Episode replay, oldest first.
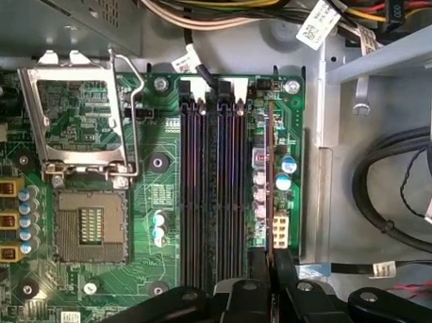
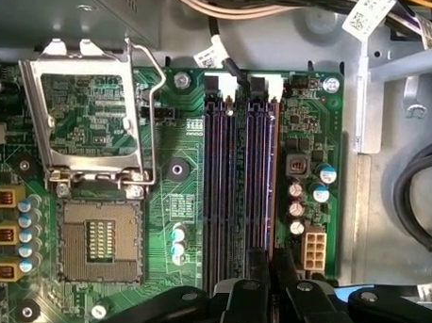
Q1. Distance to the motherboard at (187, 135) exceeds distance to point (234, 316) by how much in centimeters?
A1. ~8.7cm

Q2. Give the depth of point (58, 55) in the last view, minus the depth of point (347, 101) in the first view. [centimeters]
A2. -5.9cm

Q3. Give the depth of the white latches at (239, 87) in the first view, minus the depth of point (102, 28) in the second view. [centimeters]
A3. 5.0cm

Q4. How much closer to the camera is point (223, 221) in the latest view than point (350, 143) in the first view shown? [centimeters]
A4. 3.7cm

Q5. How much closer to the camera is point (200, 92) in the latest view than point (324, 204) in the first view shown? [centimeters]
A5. 4.4cm

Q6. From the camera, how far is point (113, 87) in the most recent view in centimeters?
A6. ~18.2cm

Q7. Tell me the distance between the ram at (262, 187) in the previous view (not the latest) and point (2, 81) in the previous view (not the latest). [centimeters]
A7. ~15.4cm

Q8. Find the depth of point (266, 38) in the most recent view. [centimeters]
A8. ~18.5cm

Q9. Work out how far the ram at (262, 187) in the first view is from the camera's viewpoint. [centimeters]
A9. ~20.5cm

